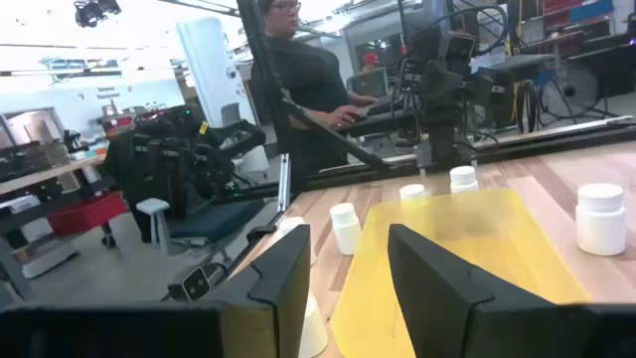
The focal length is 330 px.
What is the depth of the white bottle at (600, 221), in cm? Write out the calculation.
Real size: about 7.6 cm
Opposite edges: (600, 184), (600, 255)
Size in the image = 255 - 184 = 71 px
Distance = focal length * real size / size in the image = 330 * 7.6 / 71 = 35.3 cm
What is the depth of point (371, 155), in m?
0.78
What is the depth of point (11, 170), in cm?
200.8
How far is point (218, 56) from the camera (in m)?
3.47
